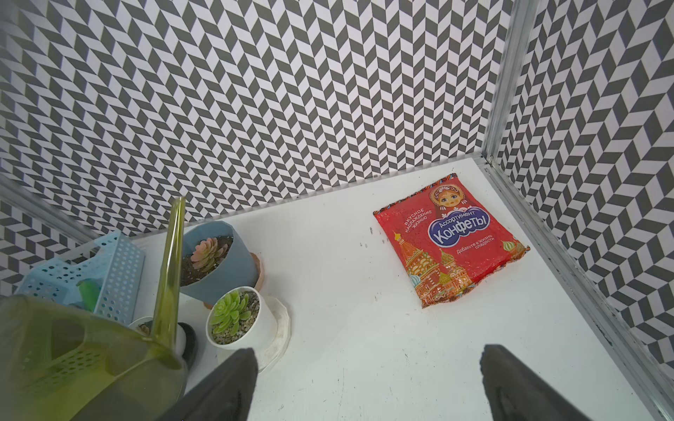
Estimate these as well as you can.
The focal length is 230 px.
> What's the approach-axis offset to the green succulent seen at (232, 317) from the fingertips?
20.6 cm
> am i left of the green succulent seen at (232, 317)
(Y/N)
N
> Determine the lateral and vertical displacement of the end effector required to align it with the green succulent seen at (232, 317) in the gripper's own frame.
left: 19.9 cm; down: 20.9 cm
